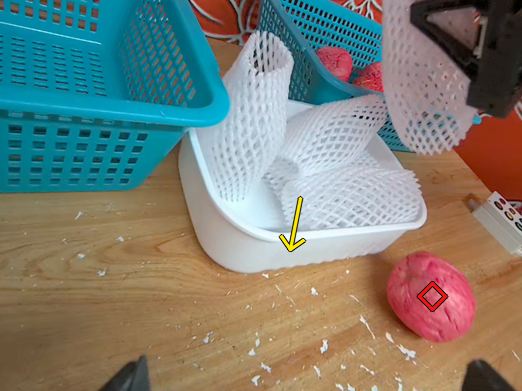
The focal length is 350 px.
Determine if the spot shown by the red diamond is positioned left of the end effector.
No.
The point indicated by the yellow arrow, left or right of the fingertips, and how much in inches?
To line the gripper up with the point indicated by the yellow arrow, it needs to move 0.6 in to the left.
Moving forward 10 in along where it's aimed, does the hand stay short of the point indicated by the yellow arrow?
No.
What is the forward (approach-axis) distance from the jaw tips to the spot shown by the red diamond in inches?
The approach depth from the fingertips to the spot shown by the red diamond is about 6.3 in.
